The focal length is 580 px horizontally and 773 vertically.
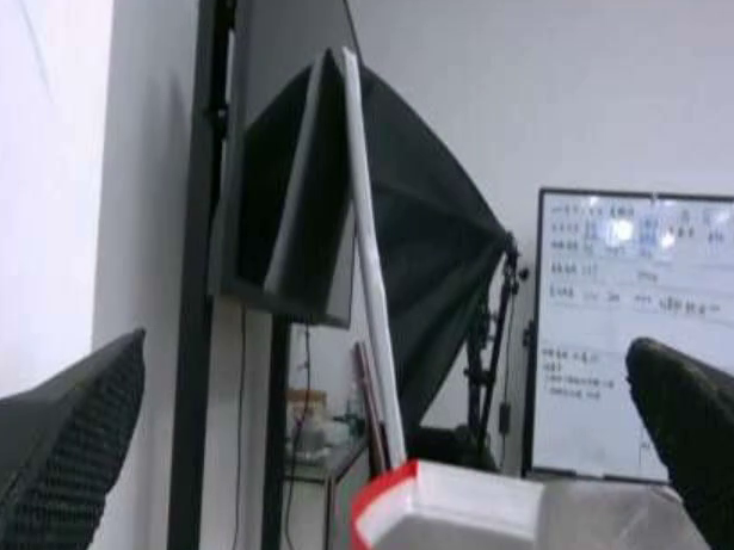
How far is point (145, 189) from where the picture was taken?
90.7cm

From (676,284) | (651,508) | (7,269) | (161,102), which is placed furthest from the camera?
(676,284)

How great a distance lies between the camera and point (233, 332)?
3.637 ft

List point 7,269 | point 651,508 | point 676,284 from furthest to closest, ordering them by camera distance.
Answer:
point 676,284, point 7,269, point 651,508

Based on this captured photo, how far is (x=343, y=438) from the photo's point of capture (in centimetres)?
237.5

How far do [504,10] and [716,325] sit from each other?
1.369 metres

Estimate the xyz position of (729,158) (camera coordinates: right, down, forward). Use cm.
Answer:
(152.8, -36.6, 253.4)

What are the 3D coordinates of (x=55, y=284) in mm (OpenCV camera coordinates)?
(-434, 10, 777)

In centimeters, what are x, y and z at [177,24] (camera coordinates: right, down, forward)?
(-33.7, -33.1, 102.0)

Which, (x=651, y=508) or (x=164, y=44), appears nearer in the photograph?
(x=651, y=508)

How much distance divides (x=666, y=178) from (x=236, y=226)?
2.342 meters

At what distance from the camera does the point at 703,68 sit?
8.490 ft

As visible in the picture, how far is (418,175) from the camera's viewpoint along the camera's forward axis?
1338 mm

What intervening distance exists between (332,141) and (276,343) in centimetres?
38.5

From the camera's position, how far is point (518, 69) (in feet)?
8.883

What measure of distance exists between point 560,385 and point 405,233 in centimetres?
141.7

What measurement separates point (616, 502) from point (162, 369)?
0.763 metres

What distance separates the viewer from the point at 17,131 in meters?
0.808

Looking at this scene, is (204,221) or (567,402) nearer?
(204,221)

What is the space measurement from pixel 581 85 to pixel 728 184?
2.232 ft

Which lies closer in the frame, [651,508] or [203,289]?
[651,508]

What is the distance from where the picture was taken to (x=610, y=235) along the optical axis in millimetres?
2480

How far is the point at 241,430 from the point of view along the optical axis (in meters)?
1.191
